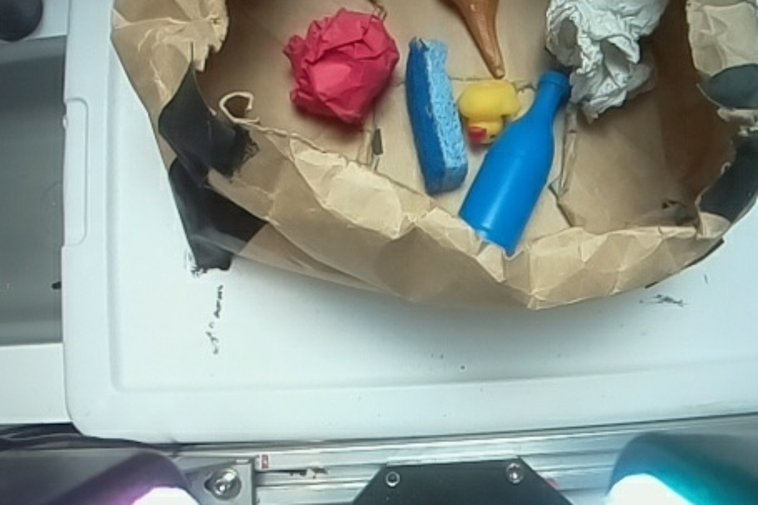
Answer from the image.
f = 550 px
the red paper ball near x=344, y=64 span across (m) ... 0.05
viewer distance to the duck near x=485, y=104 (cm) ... 28
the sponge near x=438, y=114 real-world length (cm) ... 8
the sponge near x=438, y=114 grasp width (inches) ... 1
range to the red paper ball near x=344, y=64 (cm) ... 25
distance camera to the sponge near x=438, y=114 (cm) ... 27
